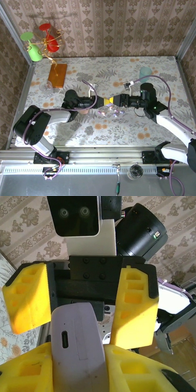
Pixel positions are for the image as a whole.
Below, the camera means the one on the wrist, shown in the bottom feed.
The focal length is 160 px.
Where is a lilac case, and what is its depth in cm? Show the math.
Pixel: (77, 355)
Endpoints: (51, 349), (103, 346)
Size in pixels = sqrt((103 - 51)^2 + (349 - 346)^2) = 52 px
Actual size ≈ 2.5 cm
Depth = focal length * actual size / size in pixels = 160 * 2.5 / 52 = 7.7 cm
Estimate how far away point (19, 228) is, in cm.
59.7
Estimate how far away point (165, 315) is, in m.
0.435
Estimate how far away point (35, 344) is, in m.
0.461
